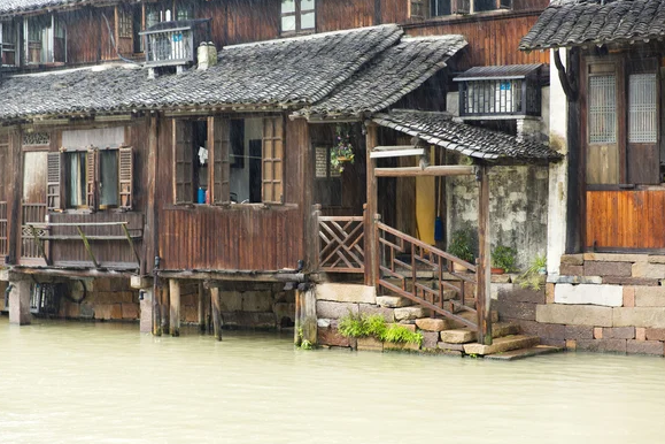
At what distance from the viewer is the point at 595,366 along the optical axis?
17534 mm

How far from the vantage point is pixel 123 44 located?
83.9ft

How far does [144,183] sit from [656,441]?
40.4 feet

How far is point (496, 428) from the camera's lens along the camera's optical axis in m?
13.4

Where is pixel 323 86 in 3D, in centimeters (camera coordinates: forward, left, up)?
(2004, 15, 220)

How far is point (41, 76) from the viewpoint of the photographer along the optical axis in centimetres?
2649

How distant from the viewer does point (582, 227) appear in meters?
19.2

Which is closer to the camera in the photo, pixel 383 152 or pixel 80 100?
pixel 383 152

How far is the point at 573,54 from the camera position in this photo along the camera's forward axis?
1921 cm

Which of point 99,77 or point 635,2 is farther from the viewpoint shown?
point 99,77

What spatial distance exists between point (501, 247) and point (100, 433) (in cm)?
905

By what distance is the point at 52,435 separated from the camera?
43.3 feet

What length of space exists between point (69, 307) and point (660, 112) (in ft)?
44.2

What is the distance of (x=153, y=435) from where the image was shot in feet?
43.1

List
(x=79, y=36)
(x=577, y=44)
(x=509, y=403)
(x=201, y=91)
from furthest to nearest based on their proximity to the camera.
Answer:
(x=79, y=36) > (x=201, y=91) > (x=577, y=44) > (x=509, y=403)

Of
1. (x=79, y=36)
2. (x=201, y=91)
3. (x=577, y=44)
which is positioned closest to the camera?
(x=577, y=44)

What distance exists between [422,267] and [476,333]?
2.69 metres

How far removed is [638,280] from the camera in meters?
18.5

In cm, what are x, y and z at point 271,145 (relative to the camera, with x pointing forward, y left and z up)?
(2071, 103, 129)

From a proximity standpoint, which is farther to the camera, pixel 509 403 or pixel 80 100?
pixel 80 100

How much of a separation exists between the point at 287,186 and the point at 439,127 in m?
2.86

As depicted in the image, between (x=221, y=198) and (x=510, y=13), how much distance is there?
5.85 m

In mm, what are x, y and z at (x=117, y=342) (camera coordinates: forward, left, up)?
(21525, 3768, -2106)
